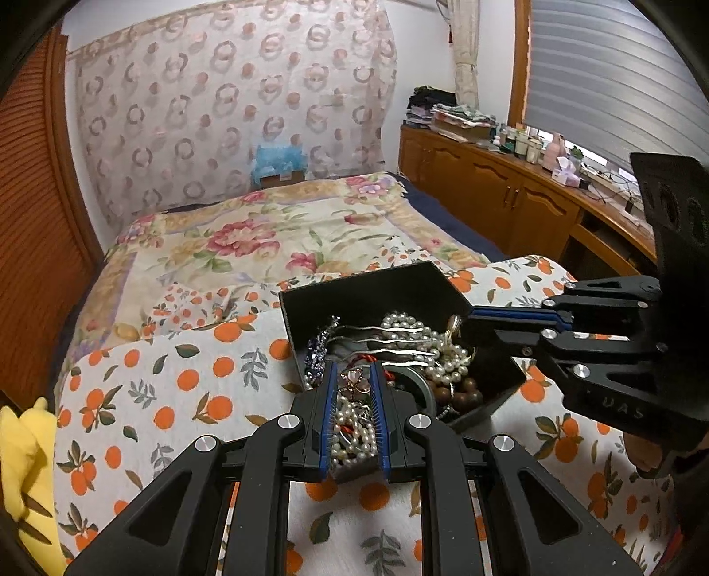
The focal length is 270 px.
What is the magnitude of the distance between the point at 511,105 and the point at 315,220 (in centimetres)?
162.2

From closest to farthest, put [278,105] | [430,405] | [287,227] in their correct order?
[430,405]
[287,227]
[278,105]

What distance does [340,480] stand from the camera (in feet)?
0.44

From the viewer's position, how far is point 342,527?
125mm

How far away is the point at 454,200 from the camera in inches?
64.24

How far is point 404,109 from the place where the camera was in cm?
175.7

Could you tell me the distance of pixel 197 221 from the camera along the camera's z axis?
3.318ft

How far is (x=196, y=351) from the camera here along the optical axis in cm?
21.1

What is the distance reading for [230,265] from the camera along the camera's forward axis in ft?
2.54

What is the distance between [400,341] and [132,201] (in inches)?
83.79

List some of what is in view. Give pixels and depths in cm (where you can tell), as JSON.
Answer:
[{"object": "black box", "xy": [399, 284], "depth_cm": 22.2}, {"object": "yellow cloth", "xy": [22, 465]}]

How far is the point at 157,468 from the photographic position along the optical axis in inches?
5.23

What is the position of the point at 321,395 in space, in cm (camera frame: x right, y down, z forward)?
(-1.2, 3.5, 9.6)

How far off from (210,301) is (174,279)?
26.4 cm

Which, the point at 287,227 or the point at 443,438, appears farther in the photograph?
the point at 287,227

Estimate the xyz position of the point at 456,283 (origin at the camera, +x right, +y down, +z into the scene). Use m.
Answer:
(0.113, -0.020, 0.288)

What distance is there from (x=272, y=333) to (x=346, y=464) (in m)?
0.15

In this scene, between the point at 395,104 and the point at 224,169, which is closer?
the point at 224,169
